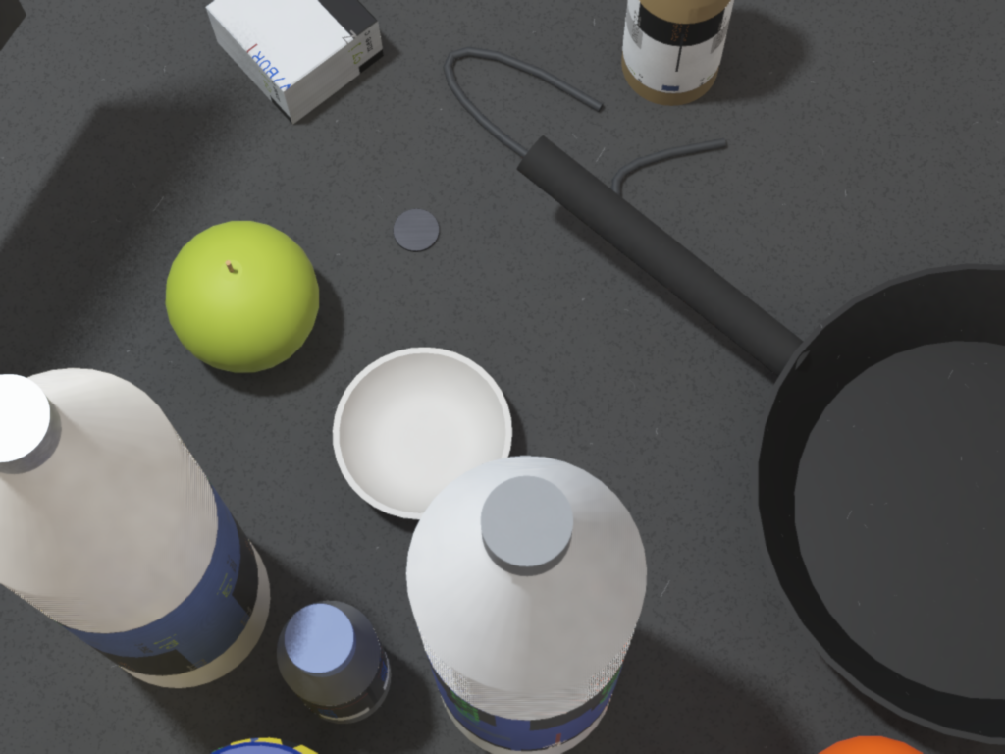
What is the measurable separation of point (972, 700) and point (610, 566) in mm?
315

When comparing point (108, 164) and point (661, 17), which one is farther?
point (108, 164)

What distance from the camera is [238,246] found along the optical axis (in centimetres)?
84.4

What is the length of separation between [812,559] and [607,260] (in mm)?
192

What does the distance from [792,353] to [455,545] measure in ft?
1.02

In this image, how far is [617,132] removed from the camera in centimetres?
93.9

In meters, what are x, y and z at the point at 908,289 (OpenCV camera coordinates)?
(0.205, -0.044, 0.864)

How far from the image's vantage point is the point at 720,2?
851 mm

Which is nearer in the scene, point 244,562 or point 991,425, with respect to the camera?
point 244,562

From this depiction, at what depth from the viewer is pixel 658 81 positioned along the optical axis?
0.92m

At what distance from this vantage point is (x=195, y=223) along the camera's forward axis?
92.4 centimetres

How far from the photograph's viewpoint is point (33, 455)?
56.5cm

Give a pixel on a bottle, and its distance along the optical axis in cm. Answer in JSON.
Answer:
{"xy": [334, 662], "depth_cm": 73.7}

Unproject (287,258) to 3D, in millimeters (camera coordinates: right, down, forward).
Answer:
(-107, -59, 850)

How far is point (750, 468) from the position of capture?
2.877 ft

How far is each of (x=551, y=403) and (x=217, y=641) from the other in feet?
0.71

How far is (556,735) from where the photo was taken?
2.471ft

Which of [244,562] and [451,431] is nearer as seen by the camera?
[244,562]
